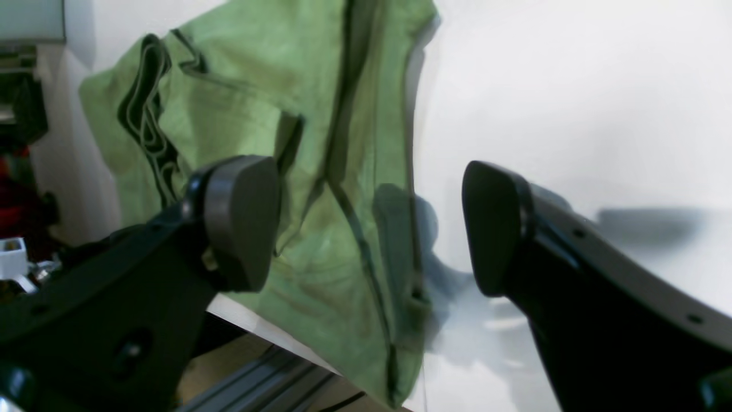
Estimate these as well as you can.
> depth of the point at (585, 48)
Use metres. Digits only.
0.11
> How far off is the point at (482, 123) from whoever took this picture (metres)? Digits only.
0.13
> What is the depth value of the point at (280, 154) (metres)? Digits only.
0.20
> Between the point at (482, 123) and the point at (280, 154), what's the distance (metres)? Digits only.
0.12
> Say the depth of the point at (511, 38). Use metres. Digits only.
0.12
> What's the distance to the point at (442, 199) from the camera position (metres)? Digits only.
0.15
